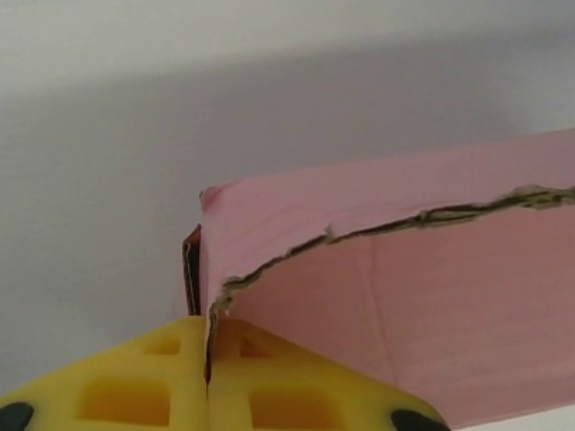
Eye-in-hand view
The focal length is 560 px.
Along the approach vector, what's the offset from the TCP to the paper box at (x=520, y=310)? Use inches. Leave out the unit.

3.0

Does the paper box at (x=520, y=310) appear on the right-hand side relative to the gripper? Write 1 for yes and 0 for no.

1

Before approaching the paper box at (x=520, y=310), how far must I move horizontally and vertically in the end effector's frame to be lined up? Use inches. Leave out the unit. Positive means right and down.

[4.0, 2.4]

